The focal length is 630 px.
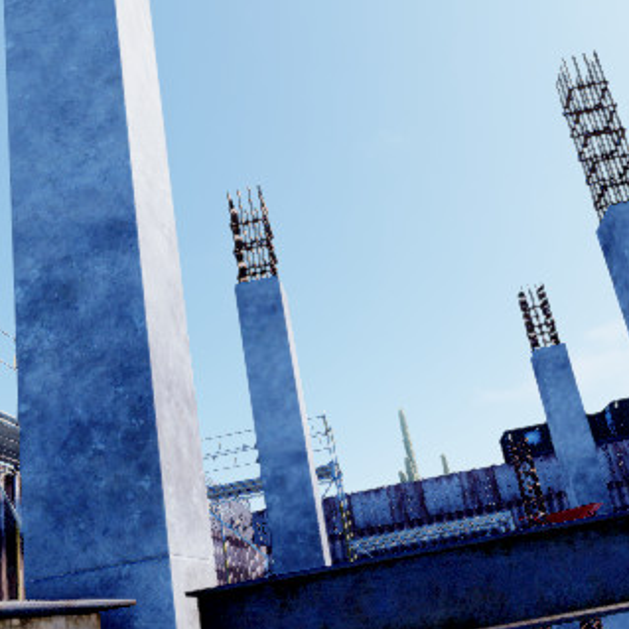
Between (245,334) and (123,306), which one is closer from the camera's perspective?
(123,306)

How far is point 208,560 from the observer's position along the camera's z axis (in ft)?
9.39

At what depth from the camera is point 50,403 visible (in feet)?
9.11

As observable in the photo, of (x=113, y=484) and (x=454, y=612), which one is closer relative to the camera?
(x=454, y=612)

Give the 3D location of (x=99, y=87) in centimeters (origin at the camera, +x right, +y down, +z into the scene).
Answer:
(-106, -108, 347)

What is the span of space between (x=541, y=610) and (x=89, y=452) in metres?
1.99

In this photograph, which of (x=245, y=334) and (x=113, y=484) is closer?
(x=113, y=484)

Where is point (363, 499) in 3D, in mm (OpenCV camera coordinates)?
(2743, 10331, 33394)

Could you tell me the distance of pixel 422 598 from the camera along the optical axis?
96.5 inches

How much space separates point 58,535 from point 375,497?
107 feet

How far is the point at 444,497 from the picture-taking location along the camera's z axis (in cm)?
3276

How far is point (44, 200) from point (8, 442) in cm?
848

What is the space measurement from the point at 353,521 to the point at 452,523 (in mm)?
19523

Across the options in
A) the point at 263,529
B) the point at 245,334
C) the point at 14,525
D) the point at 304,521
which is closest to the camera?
the point at 304,521

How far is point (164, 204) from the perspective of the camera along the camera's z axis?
145 inches

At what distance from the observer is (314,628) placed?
2.46 metres

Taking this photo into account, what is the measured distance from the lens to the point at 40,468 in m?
2.65

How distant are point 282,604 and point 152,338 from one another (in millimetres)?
1310

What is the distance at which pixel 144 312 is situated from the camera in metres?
2.90

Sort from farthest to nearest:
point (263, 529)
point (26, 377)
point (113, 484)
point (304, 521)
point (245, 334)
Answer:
point (263, 529)
point (245, 334)
point (304, 521)
point (26, 377)
point (113, 484)

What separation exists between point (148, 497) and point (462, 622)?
1389 millimetres

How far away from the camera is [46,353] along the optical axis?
2.88 m

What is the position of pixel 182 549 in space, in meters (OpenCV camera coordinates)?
(-0.56, 1.00, 2.57)
